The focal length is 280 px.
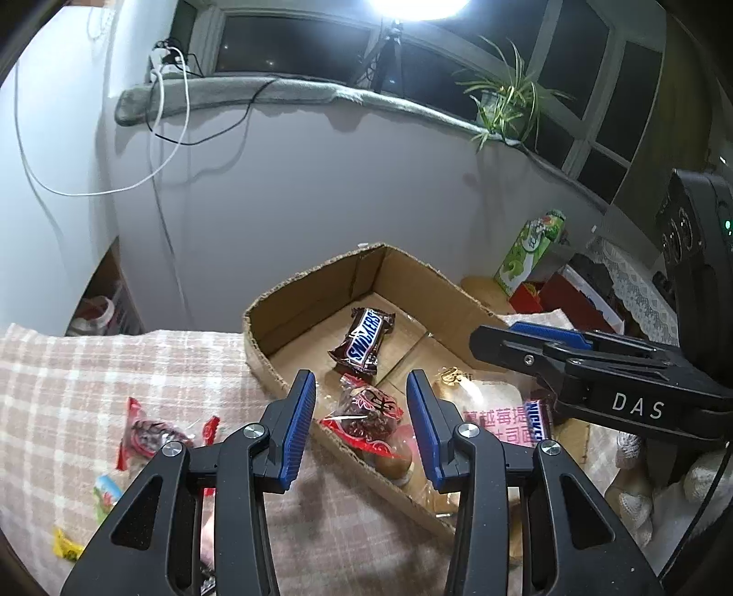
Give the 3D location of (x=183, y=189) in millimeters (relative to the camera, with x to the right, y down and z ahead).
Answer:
(-357, -231, 450)

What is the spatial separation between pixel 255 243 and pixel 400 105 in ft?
1.392

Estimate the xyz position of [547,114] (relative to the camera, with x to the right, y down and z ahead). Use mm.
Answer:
(1139, -1163, 1146)

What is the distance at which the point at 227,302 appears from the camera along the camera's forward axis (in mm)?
682

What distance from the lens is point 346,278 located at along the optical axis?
0.842 feet

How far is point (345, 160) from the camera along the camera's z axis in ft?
1.673

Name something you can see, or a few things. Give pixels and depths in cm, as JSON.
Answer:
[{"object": "red-wrapped snack", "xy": [366, 412], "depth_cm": 16.0}, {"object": "cardboard box", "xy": [320, 293], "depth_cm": 23.5}]

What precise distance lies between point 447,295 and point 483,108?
461 mm

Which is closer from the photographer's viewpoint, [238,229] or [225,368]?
[225,368]

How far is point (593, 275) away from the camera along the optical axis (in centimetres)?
80.0

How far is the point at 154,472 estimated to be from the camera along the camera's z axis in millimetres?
50

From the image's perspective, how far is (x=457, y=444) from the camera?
7.0 centimetres

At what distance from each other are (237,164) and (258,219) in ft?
0.430

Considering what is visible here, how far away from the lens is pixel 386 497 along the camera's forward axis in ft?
0.501

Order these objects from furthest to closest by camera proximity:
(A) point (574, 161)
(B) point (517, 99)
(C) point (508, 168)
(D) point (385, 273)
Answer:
1. (A) point (574, 161)
2. (C) point (508, 168)
3. (B) point (517, 99)
4. (D) point (385, 273)

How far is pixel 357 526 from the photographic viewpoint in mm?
144

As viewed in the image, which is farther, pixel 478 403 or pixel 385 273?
pixel 385 273

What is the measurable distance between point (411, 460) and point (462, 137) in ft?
2.042
